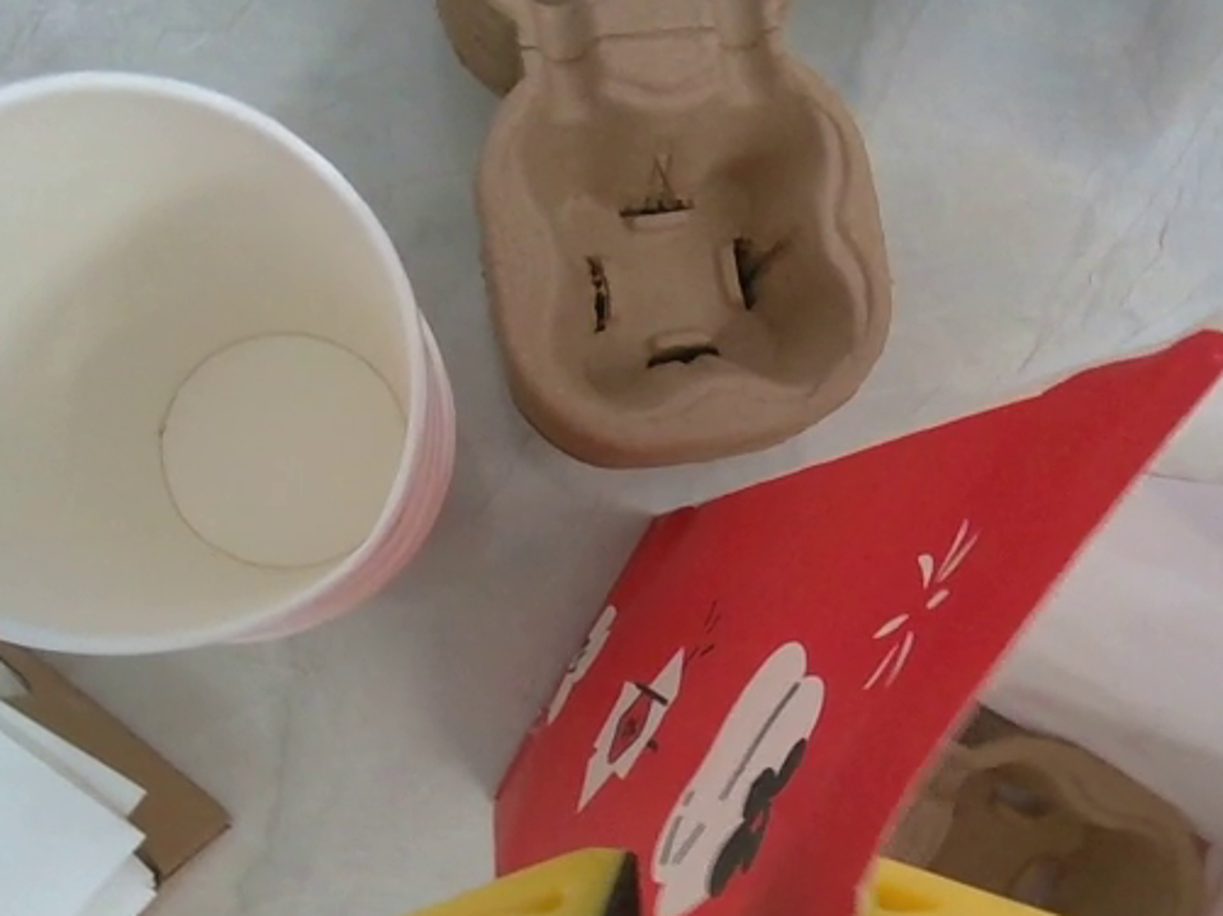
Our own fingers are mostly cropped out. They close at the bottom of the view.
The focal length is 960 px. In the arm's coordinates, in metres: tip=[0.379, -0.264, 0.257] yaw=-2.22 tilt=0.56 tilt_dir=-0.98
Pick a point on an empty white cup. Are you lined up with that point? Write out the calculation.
Empty white cup: at (188, 364)
Where the gripper would land: (717, 898)
Offset right in the picture ≈ -0.099 m
Offset up in the picture ≈ 0.089 m
Picture right, in the arm's axes = (cos(yaw), sin(yaw)) = (cos(-2.22), sin(-2.22)) = (-0.605, -0.797)
Picture up, in the arm's axes = (-sin(yaw), cos(yaw)) = (0.797, -0.605)
Move = offset right * picture right + offset up * picture up = -0.099 * (-0.605, -0.797) + 0.089 * (0.797, -0.605) = (0.131, 0.025) m
Goal = tip + move = (0.379, -0.264) + (0.131, 0.025) = (0.510, -0.239) m
Distance to move = sqrt(0.131^2 + 0.025^2) = 0.133 m
Lined up (within 0.02 m)? 0.133 >= 0.02, so no
